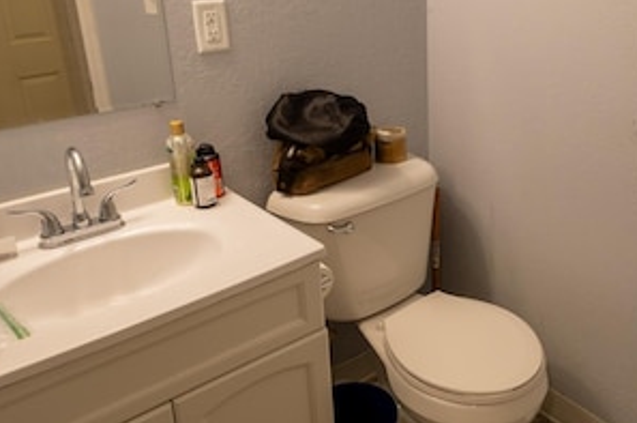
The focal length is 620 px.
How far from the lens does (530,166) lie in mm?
1659

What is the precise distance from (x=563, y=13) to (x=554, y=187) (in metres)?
0.47

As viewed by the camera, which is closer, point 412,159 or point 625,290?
point 625,290

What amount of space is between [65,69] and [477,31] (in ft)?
3.35

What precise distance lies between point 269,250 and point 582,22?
0.90 metres

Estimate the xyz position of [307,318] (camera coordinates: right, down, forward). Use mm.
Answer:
(-8, 214, 1358)

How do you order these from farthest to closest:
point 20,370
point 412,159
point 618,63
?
point 412,159, point 618,63, point 20,370

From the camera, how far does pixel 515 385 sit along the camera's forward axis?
1398mm

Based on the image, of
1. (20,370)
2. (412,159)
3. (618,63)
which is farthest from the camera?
(412,159)

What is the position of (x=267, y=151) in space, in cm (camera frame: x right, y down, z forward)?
(-12, -17, 170)

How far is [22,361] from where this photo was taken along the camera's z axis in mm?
1083

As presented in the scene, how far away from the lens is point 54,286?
1.39 metres

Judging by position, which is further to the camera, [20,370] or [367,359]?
[367,359]

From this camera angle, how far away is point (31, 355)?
3.59 feet

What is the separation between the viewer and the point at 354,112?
163cm

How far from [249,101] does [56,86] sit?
0.42 meters

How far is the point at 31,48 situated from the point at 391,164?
0.88 metres

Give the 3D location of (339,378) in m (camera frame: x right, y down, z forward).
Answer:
(0.09, 0.51, 2.05)

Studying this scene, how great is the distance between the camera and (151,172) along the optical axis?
1.56m

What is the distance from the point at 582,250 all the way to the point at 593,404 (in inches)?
18.7

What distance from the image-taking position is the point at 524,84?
62.6 inches

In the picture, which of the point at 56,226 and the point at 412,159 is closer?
the point at 56,226

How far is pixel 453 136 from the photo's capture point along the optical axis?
190 centimetres
